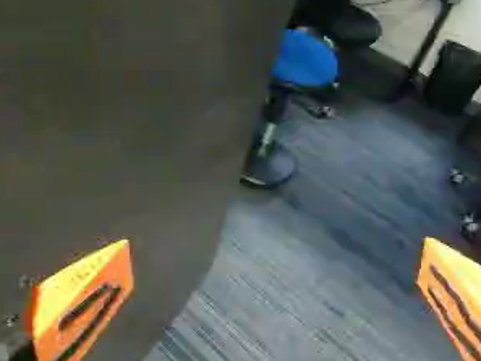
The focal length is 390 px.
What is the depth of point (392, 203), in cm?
173.2
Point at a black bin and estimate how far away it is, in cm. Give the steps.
Location: (463, 68)
Edges: (433, 70), (476, 89)
Apparent size = sqrt((476 - 433)^2 + (89 - 70)^2) = 47 px
True size ≈ 29.8 cm
Distance from the camera = focal length * true size / apparent size = 390 * 29.8 / 47 = 247.3 cm
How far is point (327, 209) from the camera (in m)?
1.588
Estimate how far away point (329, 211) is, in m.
1.583
